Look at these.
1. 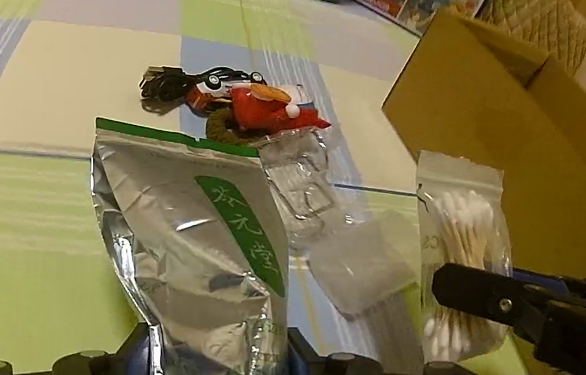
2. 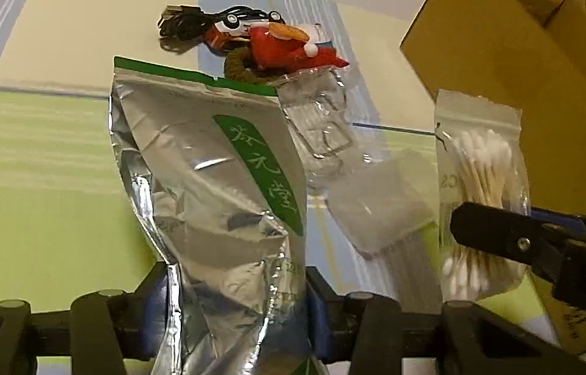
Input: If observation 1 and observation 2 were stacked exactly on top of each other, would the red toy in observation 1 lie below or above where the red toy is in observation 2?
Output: below
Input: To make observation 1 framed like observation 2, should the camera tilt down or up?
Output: down
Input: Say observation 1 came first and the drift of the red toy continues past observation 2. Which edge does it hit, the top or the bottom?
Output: the top
